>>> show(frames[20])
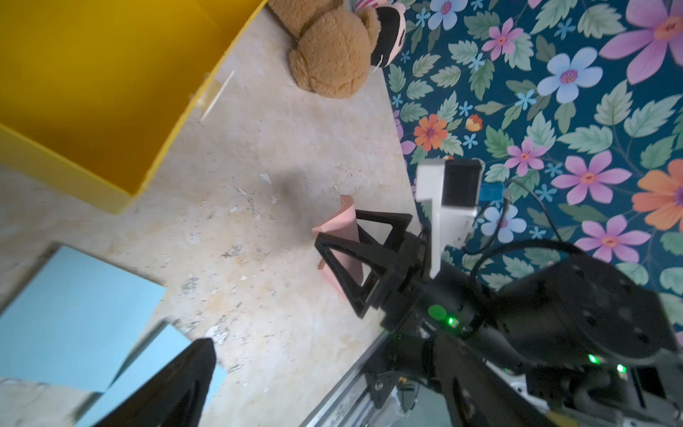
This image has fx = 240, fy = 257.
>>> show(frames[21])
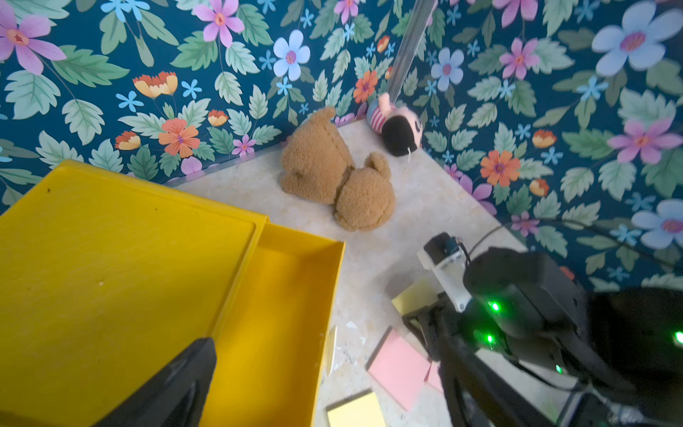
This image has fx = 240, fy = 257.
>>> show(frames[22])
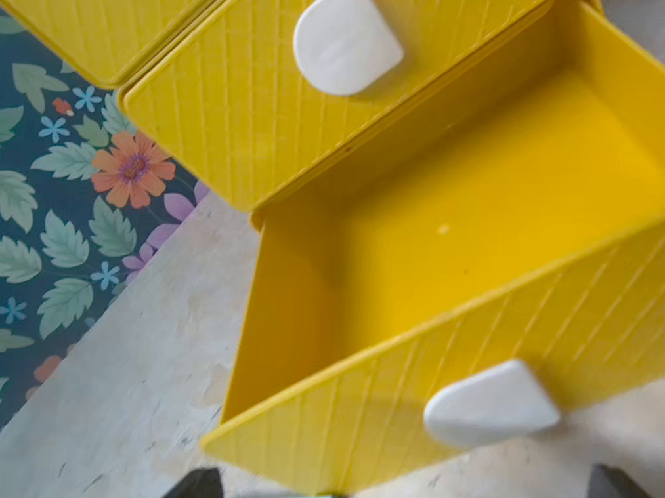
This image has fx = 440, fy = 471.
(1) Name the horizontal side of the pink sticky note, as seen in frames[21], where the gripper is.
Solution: Left
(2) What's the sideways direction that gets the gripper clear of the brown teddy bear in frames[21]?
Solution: Right
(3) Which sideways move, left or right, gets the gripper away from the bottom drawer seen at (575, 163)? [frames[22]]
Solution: Left
